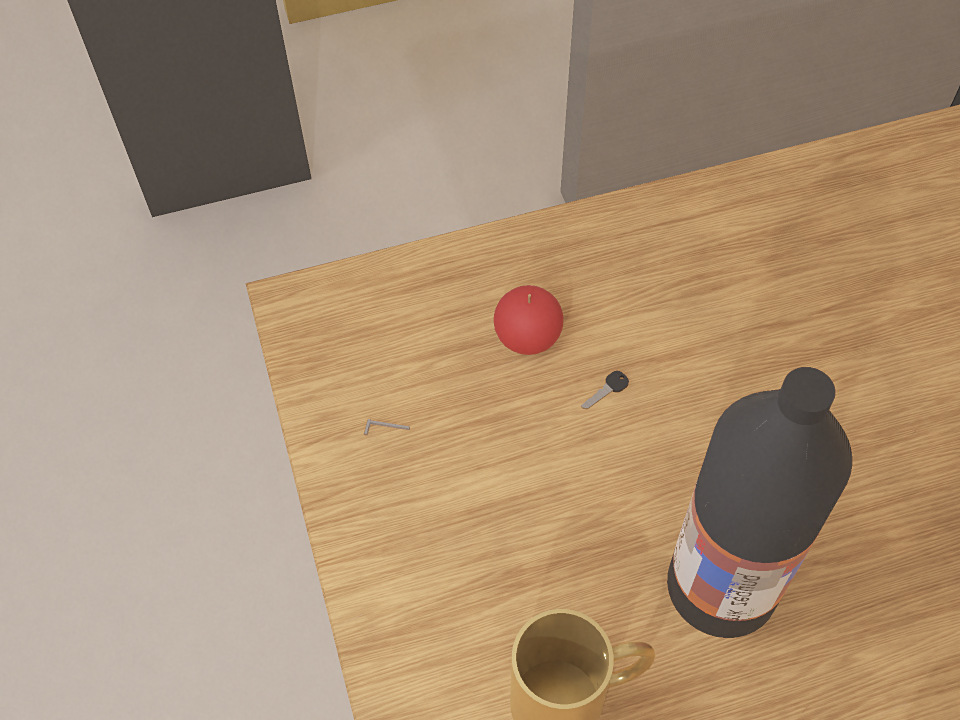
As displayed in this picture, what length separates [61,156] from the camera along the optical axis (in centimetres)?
243.0

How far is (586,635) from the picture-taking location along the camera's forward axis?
85.9 centimetres

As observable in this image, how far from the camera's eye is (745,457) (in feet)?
2.423

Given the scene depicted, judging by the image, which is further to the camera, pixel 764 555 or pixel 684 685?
pixel 684 685

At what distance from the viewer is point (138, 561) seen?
1981mm

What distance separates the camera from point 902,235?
114.0cm

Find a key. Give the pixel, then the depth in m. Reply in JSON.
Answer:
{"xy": [608, 388], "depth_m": 1.054}

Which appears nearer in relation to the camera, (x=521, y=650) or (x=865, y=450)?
(x=521, y=650)

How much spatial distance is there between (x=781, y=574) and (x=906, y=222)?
0.462m

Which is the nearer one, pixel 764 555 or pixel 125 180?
pixel 764 555

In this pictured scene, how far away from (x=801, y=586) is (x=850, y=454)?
0.779 ft

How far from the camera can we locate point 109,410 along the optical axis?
212.7 cm

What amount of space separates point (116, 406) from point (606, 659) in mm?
1488

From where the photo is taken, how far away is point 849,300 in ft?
3.618

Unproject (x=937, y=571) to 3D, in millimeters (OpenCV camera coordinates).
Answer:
(364, 168, 968)

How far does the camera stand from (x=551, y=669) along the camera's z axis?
36.46 inches

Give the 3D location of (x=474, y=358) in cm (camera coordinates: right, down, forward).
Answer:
(-0.5, -0.1, 107.5)

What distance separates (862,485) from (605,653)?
0.302m
